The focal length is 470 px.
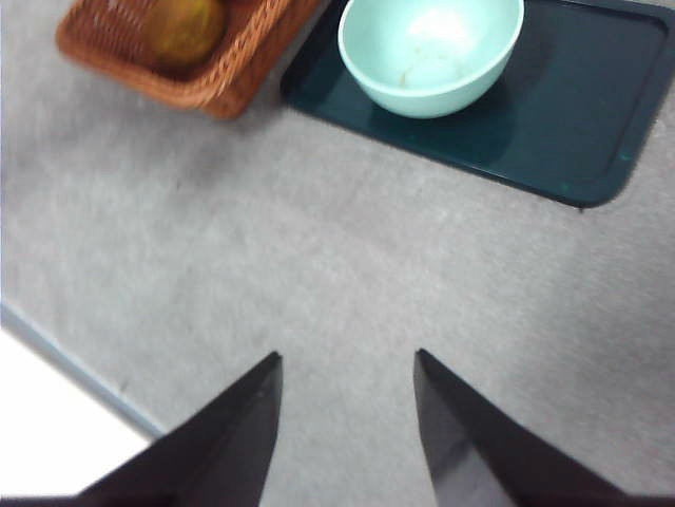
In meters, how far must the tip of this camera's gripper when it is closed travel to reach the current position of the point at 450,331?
0.184

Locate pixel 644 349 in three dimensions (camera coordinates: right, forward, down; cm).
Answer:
(16.6, 26.5, 5.4)

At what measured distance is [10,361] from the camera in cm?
37.1

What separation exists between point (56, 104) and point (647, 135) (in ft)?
1.652

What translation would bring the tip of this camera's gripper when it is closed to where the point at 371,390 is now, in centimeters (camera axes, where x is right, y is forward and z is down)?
(1.5, 17.0, 5.6)

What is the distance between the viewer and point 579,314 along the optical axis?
28.0 cm

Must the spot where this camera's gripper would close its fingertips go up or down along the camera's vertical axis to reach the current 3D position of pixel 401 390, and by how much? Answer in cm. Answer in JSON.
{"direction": "down", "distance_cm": 5.4}

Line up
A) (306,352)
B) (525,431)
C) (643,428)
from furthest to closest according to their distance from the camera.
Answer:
1. (306,352)
2. (643,428)
3. (525,431)

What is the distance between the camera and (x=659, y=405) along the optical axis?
25.4 cm

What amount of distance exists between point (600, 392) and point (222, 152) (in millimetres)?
316

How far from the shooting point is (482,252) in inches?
12.11

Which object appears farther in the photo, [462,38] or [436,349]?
[462,38]

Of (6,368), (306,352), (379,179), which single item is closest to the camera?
(306,352)

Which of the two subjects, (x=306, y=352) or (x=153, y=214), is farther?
(x=153, y=214)

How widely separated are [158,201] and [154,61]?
0.144 metres

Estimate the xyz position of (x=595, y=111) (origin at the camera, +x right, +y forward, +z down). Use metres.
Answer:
(0.166, 0.319, -0.094)

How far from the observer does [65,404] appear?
13.59 inches

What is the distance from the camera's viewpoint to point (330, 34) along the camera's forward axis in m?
0.406

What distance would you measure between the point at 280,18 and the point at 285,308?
0.727 feet

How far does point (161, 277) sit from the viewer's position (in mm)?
361

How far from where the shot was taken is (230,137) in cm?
39.4

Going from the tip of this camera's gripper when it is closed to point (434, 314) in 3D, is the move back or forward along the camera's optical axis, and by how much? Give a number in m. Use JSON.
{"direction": "forward", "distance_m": 0.178}

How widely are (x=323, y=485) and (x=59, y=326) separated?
0.238 metres

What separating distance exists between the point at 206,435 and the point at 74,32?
445 millimetres

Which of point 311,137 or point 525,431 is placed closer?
point 525,431

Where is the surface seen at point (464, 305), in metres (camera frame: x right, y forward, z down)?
(0.074, 0.298, 0.034)

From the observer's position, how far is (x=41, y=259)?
397 mm
